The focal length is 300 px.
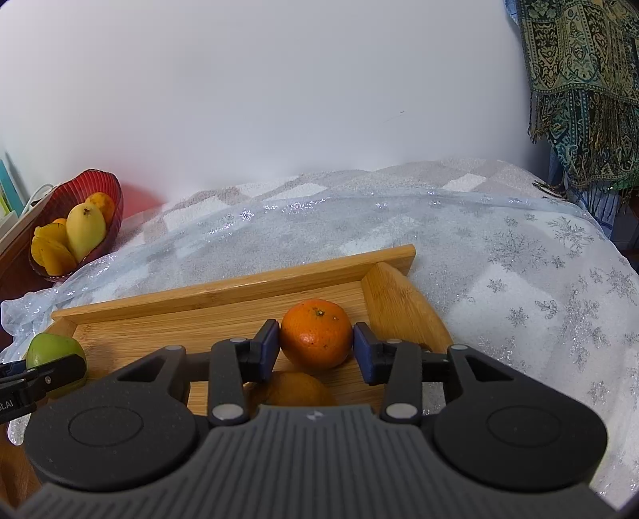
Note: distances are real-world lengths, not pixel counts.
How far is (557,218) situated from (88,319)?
0.514 m

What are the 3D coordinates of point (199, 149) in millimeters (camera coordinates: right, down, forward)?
(-203, -183, 462)

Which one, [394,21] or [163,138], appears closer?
[394,21]

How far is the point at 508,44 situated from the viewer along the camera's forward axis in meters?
0.316

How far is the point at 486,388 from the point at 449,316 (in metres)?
0.138

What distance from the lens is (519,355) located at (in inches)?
5.90

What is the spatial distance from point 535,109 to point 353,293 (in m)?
0.419

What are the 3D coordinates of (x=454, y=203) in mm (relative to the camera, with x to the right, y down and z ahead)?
(153, -58, 302)

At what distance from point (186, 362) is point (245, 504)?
6.3 cm

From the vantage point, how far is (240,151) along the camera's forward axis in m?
0.468

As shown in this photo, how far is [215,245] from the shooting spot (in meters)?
0.322

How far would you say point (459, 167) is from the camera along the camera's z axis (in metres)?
0.404

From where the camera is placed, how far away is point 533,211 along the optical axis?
10.50 inches

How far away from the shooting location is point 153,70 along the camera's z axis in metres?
0.365

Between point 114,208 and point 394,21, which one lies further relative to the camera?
point 114,208

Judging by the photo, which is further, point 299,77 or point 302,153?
point 302,153

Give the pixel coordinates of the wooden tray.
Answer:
(223, 288)

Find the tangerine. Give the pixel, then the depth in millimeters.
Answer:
(315, 333), 135 millimeters

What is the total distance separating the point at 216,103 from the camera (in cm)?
41.3
